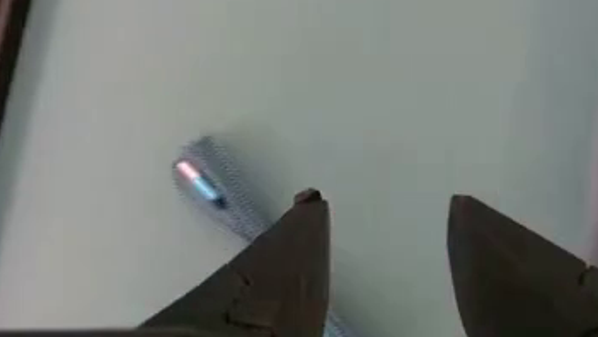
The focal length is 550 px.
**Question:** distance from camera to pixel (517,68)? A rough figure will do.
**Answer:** 0.27 m.

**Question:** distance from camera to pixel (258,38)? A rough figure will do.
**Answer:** 0.32 m.

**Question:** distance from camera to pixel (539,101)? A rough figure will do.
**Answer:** 0.27 m.

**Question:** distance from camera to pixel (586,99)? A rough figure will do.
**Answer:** 0.26 m.

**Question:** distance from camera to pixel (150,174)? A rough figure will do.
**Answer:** 0.34 m.

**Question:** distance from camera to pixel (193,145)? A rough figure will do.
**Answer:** 0.32 m.

